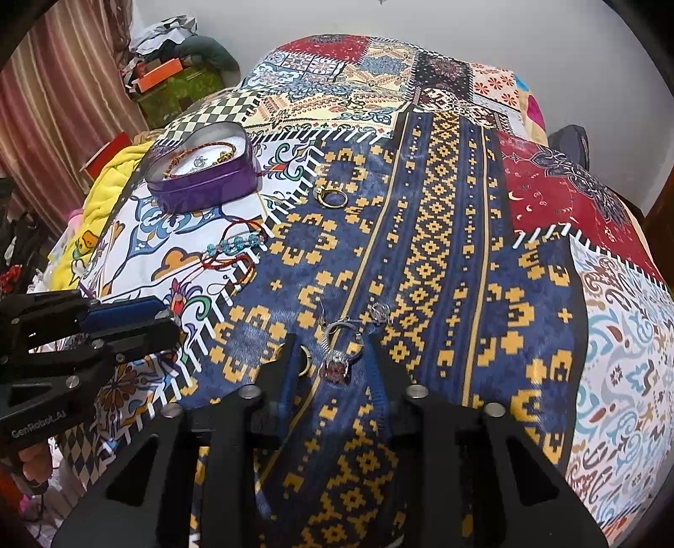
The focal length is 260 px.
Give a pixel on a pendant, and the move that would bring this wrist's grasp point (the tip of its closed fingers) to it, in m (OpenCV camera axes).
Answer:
(379,313), offset (0.025, -0.019, 0.002)

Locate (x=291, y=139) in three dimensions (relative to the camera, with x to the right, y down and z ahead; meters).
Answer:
(-0.033, -0.123, 0.206)

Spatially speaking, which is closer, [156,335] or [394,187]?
[156,335]

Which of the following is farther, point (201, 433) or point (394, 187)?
point (394, 187)

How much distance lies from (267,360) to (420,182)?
0.156 meters

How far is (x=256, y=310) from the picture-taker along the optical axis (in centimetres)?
13.3

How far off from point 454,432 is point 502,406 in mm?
22

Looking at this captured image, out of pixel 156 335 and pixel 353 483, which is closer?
pixel 353 483

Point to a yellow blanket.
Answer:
(101, 202)

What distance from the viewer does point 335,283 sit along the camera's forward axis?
0.459ft

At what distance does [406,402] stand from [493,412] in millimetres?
30

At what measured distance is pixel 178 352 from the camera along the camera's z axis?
0.122 m

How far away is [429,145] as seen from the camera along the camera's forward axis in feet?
0.579

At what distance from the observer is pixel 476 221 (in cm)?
14.1

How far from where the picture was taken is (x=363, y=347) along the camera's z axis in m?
0.122

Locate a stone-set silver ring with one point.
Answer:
(337, 363)

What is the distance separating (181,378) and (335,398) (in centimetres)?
8.0

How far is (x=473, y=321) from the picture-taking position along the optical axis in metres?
0.095

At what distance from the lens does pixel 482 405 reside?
7.3 centimetres

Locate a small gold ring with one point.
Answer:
[304, 361]

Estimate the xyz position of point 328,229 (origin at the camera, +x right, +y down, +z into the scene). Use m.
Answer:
(0.000, -0.030, 0.159)
